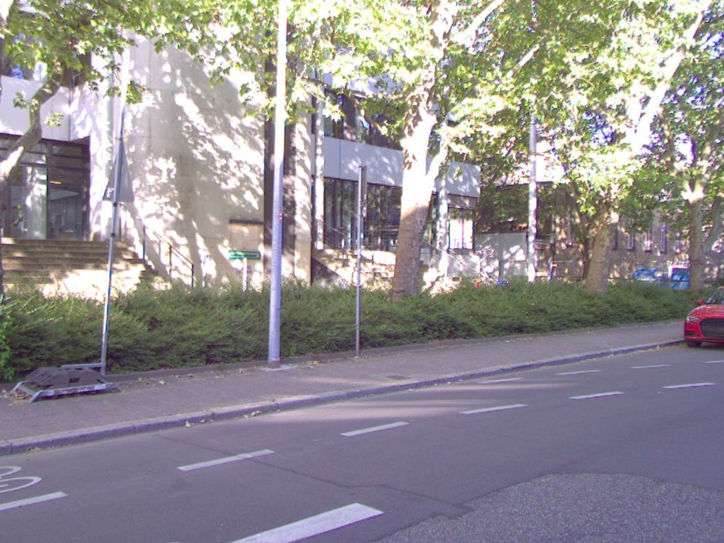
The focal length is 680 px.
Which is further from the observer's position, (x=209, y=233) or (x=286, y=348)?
(x=209, y=233)

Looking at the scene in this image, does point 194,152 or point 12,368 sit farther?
point 194,152

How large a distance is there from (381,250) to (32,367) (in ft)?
62.2

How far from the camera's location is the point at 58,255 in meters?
15.7

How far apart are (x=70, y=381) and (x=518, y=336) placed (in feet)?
35.8

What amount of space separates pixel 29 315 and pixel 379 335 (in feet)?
21.2

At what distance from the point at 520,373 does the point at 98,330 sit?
6638 millimetres

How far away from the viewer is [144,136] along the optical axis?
18.4 meters

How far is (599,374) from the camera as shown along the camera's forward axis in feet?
37.2

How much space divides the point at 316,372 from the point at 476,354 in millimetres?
3964

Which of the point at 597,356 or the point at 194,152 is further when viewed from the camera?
the point at 194,152

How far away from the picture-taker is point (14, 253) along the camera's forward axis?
14945mm

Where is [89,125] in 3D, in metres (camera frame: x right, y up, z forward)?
(-8.37, 4.34, 20.02)

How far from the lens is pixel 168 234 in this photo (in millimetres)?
18527

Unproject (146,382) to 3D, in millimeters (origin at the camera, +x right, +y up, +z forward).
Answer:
(-2783, -1387, 8556)

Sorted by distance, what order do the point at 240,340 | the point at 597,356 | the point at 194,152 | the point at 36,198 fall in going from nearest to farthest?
the point at 240,340, the point at 597,356, the point at 194,152, the point at 36,198

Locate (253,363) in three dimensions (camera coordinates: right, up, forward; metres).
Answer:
(-1.68, -1.36, 10.35)

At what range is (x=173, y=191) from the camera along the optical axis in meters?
18.5

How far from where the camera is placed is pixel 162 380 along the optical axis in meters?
8.71

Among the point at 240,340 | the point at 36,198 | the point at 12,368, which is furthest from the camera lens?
the point at 36,198

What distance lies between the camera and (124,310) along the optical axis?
10224mm

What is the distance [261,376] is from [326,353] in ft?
6.83

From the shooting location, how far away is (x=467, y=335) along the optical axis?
49.1 ft
